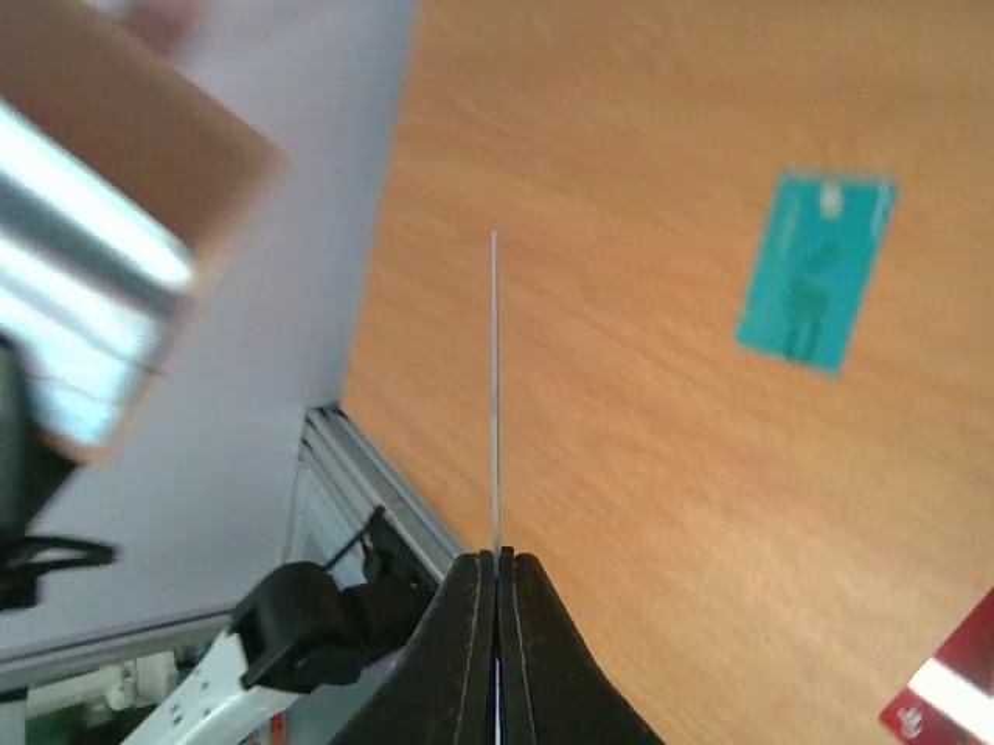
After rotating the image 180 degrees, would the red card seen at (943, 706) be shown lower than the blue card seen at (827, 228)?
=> No.
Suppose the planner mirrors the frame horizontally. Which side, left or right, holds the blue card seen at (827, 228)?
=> Left.
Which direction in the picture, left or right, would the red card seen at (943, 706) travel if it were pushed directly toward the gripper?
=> Left.
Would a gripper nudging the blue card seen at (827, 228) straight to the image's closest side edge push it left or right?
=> Right.
